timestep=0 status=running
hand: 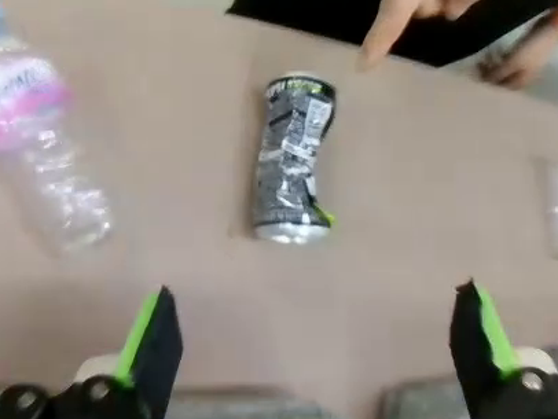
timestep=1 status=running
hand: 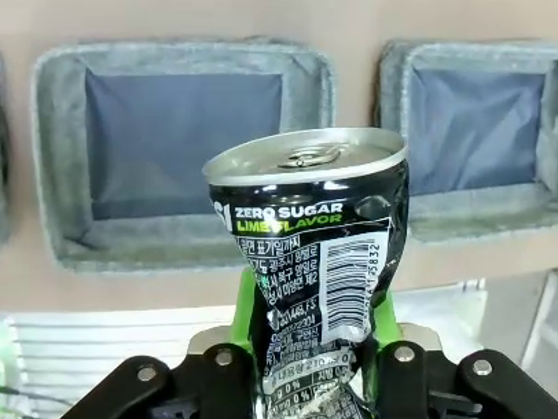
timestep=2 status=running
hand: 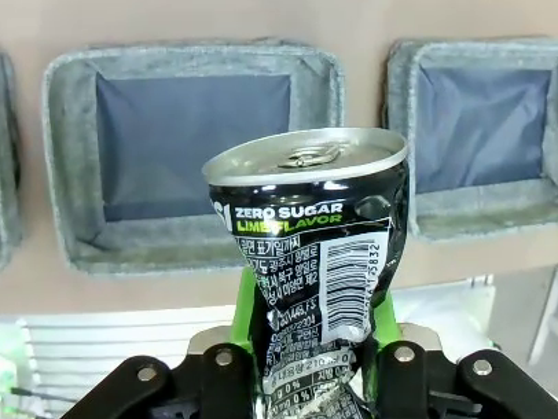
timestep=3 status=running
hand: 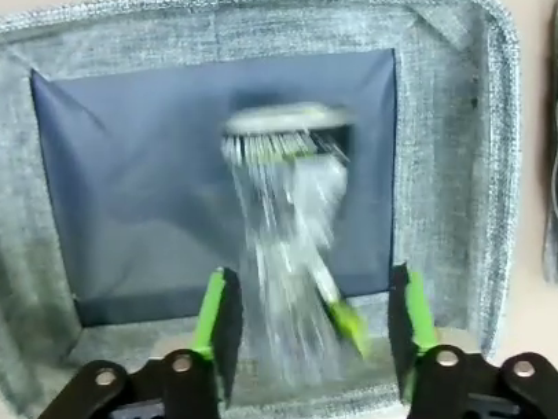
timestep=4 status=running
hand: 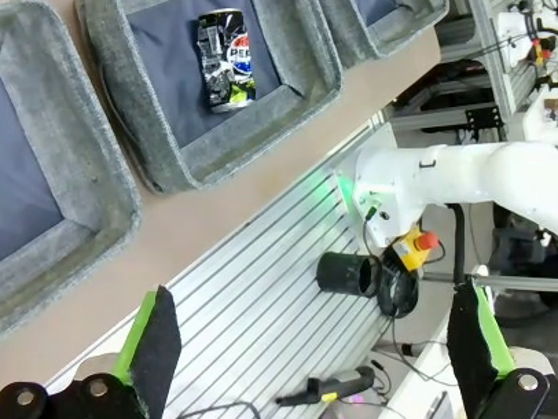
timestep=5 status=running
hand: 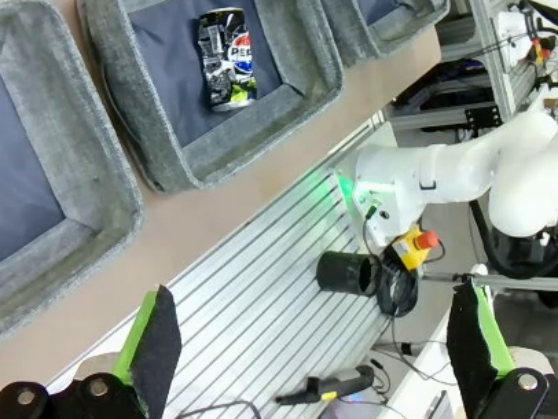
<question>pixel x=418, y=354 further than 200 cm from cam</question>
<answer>nope</answer>
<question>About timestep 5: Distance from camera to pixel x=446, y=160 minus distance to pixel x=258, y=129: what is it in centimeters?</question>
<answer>27.3</answer>
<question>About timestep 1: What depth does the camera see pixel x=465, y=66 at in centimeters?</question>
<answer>55.2</answer>
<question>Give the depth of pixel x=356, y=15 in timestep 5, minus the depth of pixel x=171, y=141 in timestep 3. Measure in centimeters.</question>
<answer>37.7</answer>
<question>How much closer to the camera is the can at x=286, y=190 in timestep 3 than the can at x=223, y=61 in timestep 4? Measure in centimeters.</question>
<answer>25.4</answer>
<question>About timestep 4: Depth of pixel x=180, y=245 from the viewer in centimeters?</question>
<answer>54.4</answer>
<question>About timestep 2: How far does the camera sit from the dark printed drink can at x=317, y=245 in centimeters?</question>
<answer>10.3</answer>
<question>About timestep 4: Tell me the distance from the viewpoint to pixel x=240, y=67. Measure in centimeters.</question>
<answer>54.3</answer>
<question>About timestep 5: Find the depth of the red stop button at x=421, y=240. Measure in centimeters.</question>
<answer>105.7</answer>
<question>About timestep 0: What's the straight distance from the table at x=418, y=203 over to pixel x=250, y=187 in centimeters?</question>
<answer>15.2</answer>
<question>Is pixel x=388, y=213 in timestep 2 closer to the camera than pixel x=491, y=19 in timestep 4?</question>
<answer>yep</answer>
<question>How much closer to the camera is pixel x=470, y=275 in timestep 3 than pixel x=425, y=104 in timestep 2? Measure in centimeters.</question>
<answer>29.3</answer>
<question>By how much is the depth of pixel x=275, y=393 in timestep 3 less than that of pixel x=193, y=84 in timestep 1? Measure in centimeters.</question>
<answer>21.6</answer>
